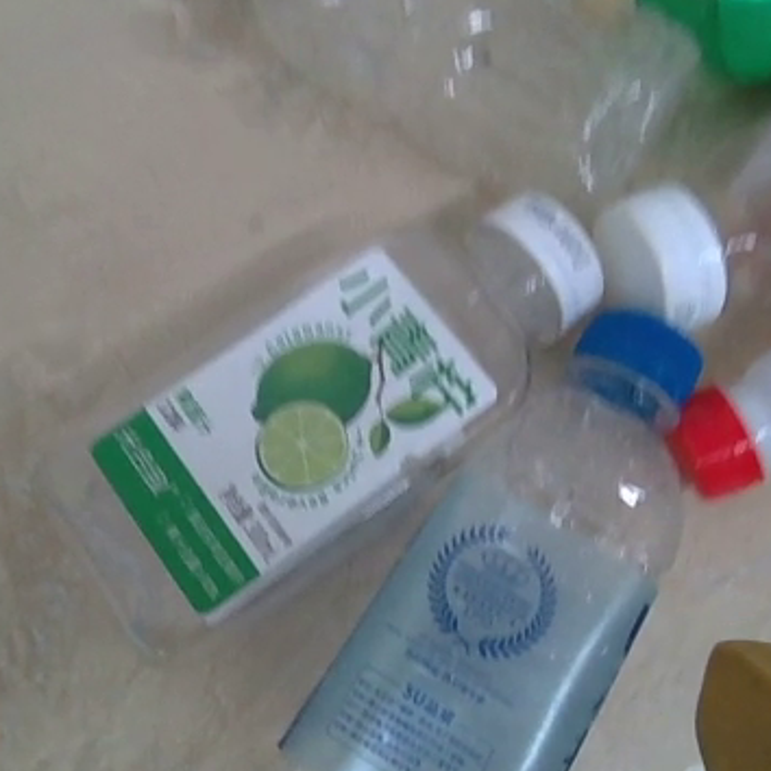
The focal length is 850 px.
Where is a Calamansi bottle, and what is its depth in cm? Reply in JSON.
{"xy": [353, 382], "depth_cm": 21.7}
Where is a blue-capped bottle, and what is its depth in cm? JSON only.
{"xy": [432, 745], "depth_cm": 18.0}
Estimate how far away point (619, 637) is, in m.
0.188
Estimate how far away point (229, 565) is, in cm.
20.4
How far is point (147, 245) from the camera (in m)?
0.274
